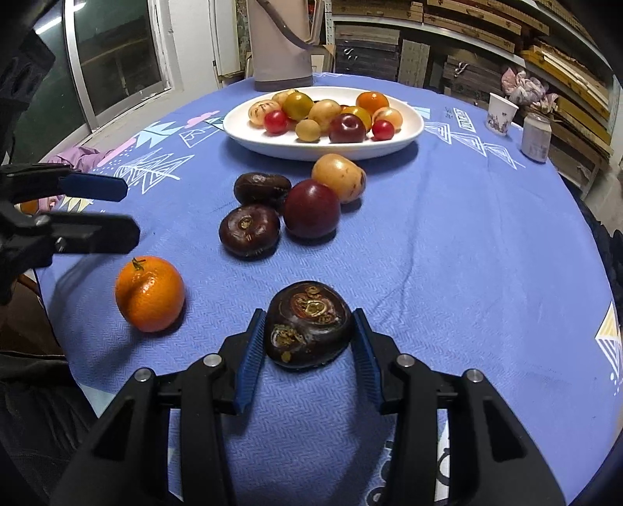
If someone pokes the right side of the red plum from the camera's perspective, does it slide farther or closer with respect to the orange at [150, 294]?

closer

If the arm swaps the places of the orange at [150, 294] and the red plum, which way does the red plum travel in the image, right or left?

left

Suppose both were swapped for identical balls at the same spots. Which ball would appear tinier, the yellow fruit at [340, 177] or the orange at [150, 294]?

the yellow fruit

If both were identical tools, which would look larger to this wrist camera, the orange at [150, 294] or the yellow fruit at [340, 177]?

the orange

